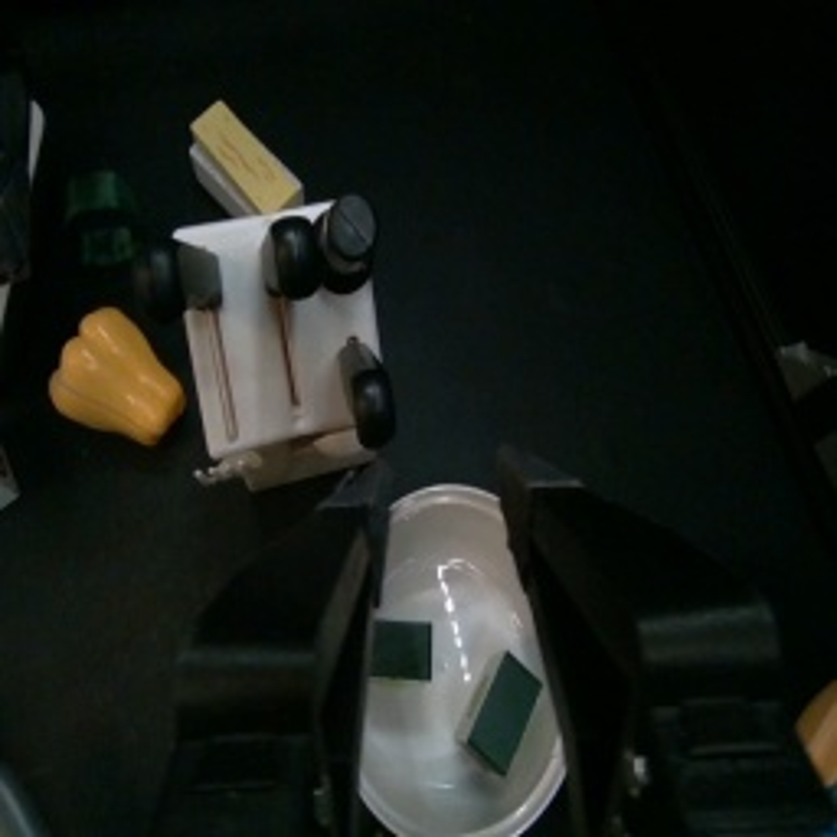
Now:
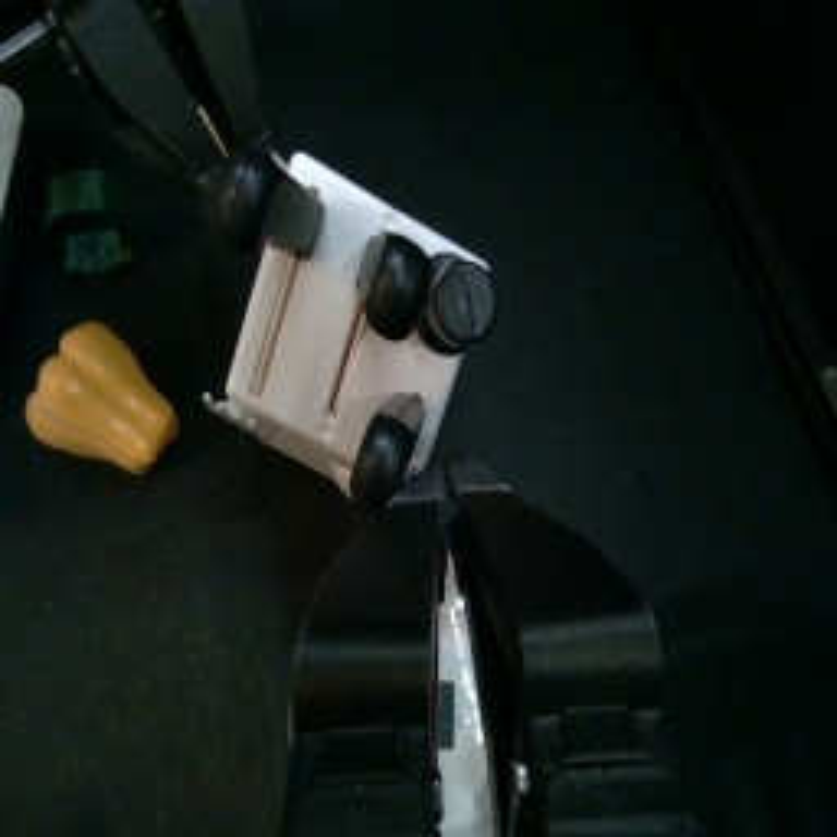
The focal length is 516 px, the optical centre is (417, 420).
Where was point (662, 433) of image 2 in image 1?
[630, 409]
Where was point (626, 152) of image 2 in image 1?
[602, 150]
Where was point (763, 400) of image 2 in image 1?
[726, 379]
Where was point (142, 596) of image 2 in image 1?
[153, 554]
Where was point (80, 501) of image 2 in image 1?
[96, 471]
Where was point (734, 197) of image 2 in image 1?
[703, 192]
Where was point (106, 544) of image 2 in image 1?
[120, 508]
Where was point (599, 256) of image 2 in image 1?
[575, 247]
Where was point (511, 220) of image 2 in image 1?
[493, 215]
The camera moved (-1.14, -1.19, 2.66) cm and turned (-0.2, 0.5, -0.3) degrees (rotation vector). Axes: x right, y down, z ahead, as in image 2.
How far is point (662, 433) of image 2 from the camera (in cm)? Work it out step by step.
Same point in image 1: (630, 409)
Lens distortion: small
With the camera's turn undone = (630, 409) rotated by (0.2, -0.5, 0.3) degrees = (625, 408)
Shift in x = 625 - 662 = -37 px
Pixels from centre = 625 - 417 = 208 px
Depth = (focal length * move right - pixels from centre * move ahead) / shift = (516 * (-1.14) - 208 * 2.66) / (-37) = (-588.24 - 553.28) / (-37) = -1141.52 / (-37) = 30.9 cm
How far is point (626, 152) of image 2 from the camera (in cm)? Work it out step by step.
Same point in image 1: (602, 150)
Lens distortion: small, but non-square pixels can throw off triangulation
Depth ~ 39.0 cm
